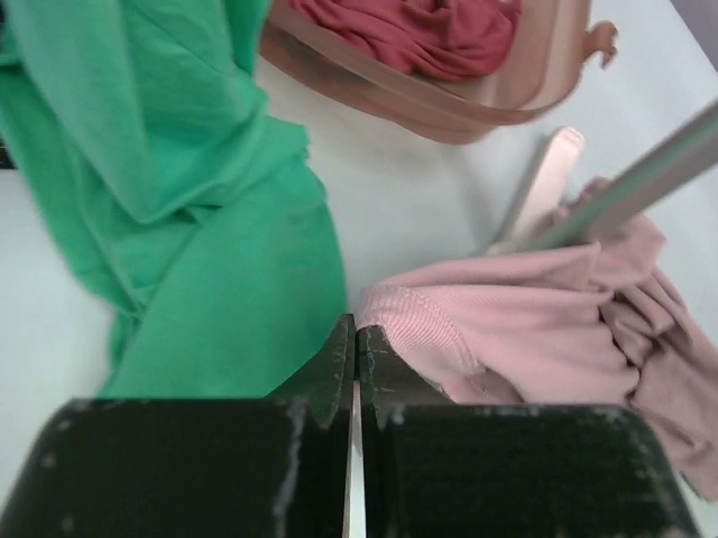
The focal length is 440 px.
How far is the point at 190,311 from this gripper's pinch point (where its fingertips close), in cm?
12.8

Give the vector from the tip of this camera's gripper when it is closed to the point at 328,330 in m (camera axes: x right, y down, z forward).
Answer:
(-0.021, 0.021, 0.142)

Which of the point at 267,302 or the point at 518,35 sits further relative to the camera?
the point at 518,35

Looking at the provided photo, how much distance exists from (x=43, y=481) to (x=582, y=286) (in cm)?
27.0

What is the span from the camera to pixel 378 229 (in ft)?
1.13

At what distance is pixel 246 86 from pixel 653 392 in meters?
0.33

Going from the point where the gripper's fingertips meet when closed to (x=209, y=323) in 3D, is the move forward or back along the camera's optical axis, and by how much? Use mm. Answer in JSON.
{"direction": "forward", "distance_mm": 93}

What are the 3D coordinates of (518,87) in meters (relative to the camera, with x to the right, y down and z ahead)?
(0.133, -0.158, 0.372)

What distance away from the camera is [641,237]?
293 millimetres

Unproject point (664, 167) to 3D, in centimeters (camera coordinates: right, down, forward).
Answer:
(14.3, -5.0, 20.5)

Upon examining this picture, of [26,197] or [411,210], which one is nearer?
[26,197]

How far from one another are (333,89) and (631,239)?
0.745ft

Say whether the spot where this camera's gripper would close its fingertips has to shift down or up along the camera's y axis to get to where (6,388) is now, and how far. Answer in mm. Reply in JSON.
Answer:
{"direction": "down", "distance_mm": 46}

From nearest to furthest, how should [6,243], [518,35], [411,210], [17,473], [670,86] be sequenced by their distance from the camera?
[17,473] < [6,243] < [411,210] < [518,35] < [670,86]

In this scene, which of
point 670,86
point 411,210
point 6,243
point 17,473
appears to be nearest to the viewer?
point 17,473

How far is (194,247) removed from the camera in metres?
0.24

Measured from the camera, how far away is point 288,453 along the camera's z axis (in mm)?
34

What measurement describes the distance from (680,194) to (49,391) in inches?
23.15

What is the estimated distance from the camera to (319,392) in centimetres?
8.2

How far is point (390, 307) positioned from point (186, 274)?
5.46 inches

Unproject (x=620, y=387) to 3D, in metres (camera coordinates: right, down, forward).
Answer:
(0.172, 0.076, 0.289)

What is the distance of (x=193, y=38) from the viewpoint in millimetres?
168

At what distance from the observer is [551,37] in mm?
359

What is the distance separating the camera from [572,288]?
25.0cm

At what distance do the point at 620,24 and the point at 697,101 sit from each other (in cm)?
14.1

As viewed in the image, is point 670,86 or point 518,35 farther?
point 670,86

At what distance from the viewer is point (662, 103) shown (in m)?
0.53
